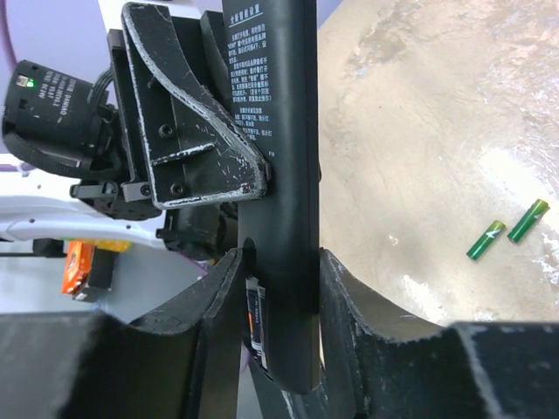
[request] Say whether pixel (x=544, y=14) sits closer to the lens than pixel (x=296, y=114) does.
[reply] No
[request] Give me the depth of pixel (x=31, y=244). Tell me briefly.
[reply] 2109 mm.
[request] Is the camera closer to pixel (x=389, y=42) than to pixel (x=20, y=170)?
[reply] No
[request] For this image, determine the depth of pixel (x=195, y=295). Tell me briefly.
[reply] About 92 mm from the camera.
